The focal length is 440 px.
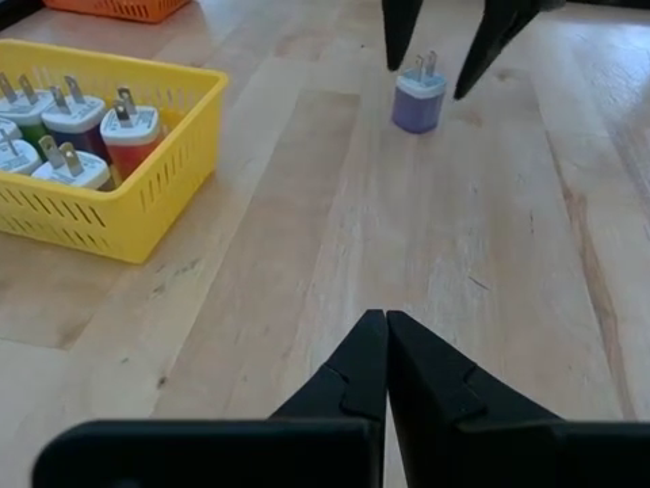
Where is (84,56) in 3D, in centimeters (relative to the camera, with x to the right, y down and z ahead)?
(-14.0, -10.9, 26.0)

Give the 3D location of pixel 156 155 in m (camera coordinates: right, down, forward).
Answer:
(-0.075, -0.040, 0.199)

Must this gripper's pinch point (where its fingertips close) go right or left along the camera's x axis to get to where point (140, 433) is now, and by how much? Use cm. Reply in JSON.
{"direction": "left", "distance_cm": 2.9}

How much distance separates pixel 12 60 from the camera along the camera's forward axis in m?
0.269

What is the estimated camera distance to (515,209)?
0.845 ft

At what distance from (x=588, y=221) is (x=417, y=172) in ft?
0.344

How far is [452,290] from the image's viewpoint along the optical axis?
21.5 cm

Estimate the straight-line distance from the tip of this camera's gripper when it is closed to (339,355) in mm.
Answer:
32

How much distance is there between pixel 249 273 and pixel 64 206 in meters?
0.086

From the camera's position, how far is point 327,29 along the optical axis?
43.8 cm

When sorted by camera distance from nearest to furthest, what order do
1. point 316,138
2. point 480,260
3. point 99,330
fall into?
point 99,330
point 480,260
point 316,138

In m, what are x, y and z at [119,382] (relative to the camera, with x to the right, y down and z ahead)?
(-0.084, 0.057, 0.182)

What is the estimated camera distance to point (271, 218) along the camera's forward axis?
250 mm

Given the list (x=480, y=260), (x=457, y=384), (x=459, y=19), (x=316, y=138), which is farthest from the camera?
(x=459, y=19)

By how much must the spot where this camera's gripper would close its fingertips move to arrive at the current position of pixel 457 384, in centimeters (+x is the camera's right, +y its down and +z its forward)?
(0.6, 0.2, -4.2)

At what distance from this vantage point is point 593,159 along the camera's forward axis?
293 millimetres

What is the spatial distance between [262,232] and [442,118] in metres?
0.171

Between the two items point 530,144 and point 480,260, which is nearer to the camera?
point 480,260

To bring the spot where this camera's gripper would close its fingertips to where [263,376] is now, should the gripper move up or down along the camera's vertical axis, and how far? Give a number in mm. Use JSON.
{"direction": "down", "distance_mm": 35}

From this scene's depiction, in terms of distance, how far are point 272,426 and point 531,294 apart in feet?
0.682

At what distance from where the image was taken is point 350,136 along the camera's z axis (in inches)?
12.13

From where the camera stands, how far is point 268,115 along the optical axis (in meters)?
0.325

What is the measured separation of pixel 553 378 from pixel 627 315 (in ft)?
0.192

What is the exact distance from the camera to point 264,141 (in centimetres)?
30.3

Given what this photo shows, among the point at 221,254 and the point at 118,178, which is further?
the point at 118,178

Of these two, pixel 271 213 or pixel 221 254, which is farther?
pixel 271 213

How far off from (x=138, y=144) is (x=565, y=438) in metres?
0.254
